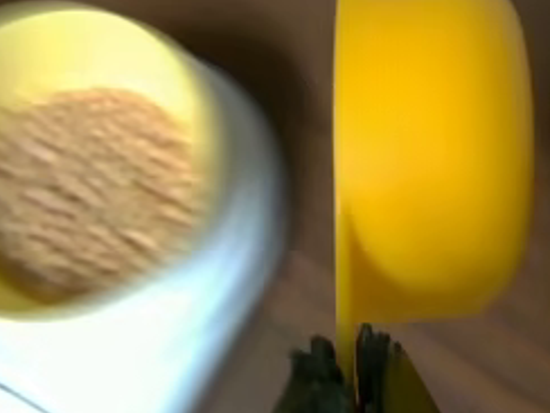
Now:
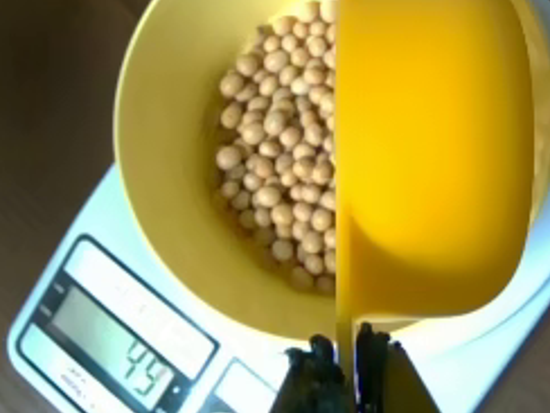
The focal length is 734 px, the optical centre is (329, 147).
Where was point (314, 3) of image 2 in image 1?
[59, 93]
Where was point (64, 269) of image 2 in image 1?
out of view
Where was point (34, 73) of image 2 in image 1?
out of view
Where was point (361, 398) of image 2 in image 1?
on the gripper
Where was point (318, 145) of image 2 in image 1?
[59, 196]
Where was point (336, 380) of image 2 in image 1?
on the gripper
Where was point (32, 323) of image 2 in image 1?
out of view
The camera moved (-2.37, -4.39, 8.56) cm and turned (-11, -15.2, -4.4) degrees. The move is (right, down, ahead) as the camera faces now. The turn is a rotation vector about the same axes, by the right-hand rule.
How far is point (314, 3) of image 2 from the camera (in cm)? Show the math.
Match in image 1: (59, 93)
Lens distortion: small
Without the rotation = (59, 93) rotated by (11, 15.2, 4.4) degrees = (270, -59)
Disparity in y = -59 - 3 = -62 px
Pixels from centre = -59 - 147 = -206 px
Depth = (focal length · move down - pixels from centre · move ahead) / disparity = (734 · (-4.39) - (-206) · 8.56) / (-62) = (-3222.26 - (-1763.36)) / (-62) = -1458.9 / (-62) = 23.5 cm
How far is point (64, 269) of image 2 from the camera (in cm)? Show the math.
Match in image 1: out of view, so can't triangulate
Depth by eye ≈ 27.2 cm
